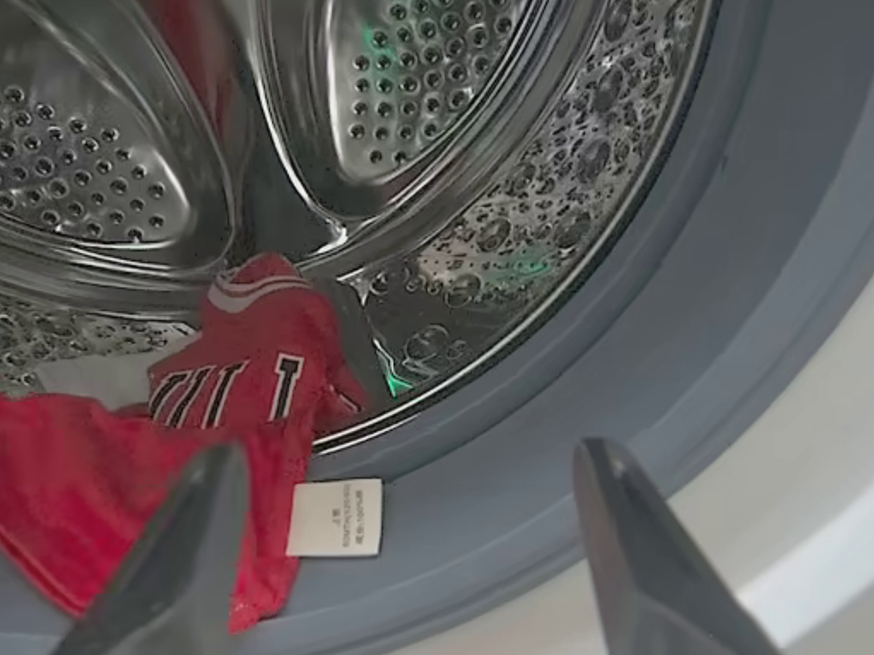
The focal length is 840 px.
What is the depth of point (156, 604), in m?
0.079
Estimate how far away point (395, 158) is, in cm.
50.4
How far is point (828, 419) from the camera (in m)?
0.228
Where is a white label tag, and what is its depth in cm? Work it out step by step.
Location: (336, 507)
Opposite edges: (293, 518), (380, 518)
Size in the image = 380 - 293 = 87 px
Physical size: about 2.7 cm
Depth = focal length * physical size / size in the image = 840 * 2.7 / 87 = 26.1 cm
